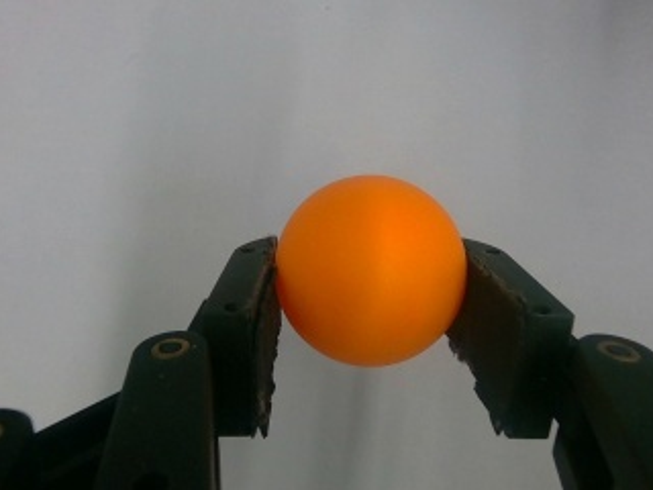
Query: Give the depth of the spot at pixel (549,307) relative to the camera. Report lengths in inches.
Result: Close to 2.5 in.
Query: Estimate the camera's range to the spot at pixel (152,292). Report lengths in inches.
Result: About 6.9 in from the camera.
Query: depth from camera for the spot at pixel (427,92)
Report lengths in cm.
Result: Maybe 17.4 cm.
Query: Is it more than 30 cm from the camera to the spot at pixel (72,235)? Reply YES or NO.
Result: NO
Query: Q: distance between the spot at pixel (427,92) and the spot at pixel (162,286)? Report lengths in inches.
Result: About 5.1 in apart.
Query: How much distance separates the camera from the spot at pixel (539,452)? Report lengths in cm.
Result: 14.8 cm from the camera.
